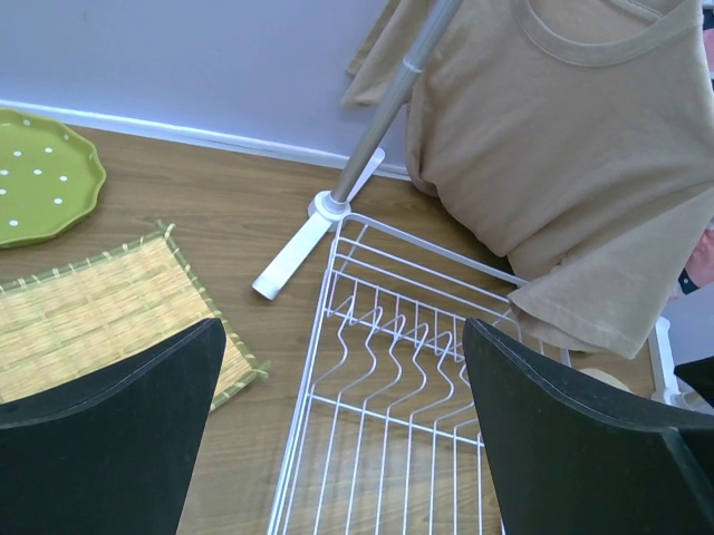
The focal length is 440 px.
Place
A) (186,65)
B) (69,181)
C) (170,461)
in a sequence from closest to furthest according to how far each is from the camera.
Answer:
(170,461) < (69,181) < (186,65)

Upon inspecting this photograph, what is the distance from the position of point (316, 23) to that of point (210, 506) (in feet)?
1.84

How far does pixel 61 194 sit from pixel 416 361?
0.47 metres

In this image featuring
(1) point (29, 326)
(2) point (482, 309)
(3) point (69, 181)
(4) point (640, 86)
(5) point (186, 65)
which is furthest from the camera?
(2) point (482, 309)

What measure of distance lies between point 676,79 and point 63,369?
59.0 cm

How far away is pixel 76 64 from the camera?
1.759ft

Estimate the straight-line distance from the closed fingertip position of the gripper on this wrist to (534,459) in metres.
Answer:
0.07

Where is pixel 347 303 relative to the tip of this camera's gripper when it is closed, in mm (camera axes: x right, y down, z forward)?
(-10, 21, 418)

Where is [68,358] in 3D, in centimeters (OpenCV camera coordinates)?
(-27.5, 8.1, 40.9)

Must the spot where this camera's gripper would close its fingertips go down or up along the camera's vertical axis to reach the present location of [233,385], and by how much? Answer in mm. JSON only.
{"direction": "down", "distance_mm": 96}

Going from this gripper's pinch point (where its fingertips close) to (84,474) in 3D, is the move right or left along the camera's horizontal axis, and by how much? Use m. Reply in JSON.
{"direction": "left", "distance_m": 0.042}

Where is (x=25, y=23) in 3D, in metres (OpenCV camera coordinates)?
(-0.378, -0.282, 0.490)

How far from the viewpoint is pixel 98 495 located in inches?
3.14

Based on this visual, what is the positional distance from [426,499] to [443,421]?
0.09 m

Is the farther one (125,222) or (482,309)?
(482,309)

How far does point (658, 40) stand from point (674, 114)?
61 mm

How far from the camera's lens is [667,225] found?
373mm

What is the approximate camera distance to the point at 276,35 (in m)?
0.56

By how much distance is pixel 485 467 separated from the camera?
0.52 m

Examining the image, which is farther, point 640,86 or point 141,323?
point 141,323

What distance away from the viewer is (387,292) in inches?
23.89

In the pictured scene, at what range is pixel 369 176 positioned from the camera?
71.5cm

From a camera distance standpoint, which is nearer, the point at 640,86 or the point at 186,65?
the point at 640,86

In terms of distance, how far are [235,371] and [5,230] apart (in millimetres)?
281

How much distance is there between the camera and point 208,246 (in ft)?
1.77

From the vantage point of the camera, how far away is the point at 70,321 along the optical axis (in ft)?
1.40

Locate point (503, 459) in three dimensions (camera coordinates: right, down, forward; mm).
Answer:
(37, 47, 110)
